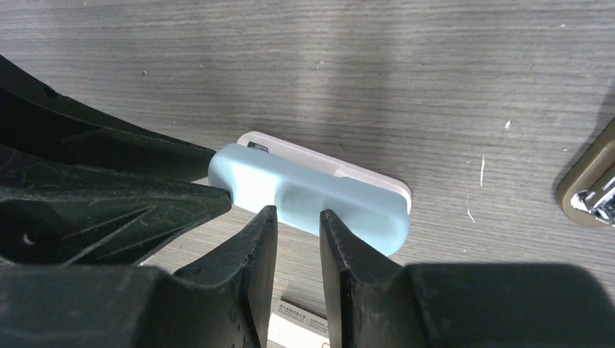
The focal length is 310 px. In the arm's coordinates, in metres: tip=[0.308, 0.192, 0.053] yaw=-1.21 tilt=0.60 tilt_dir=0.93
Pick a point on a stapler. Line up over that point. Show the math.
Stapler: pixel (320, 196)
Going straight down, the gripper lands at: (300, 212)
Gap right in the image ≈ 0.009 m
Gap up in the image ≈ 0.009 m
Image right, in the arm's axes = (cos(yaw), sin(yaw)) = (cos(-1.21), sin(-1.21)) = (0.353, -0.936)
Image up, in the arm's axes = (-sin(yaw), cos(yaw)) = (0.936, 0.353)
Move = gap right * image right + gap up * image up = 0.009 * (0.353, -0.936) + 0.009 * (0.936, 0.353) = (0.012, -0.005) m
Goal = tip + move = (0.308, 0.192) + (0.012, -0.005) = (0.320, 0.187) m
Distance to move = sqrt(0.012^2 + (-0.005)^2) = 0.013 m
Lined up before moving (within 0.02 m)? 0.013 < 0.02, so yes
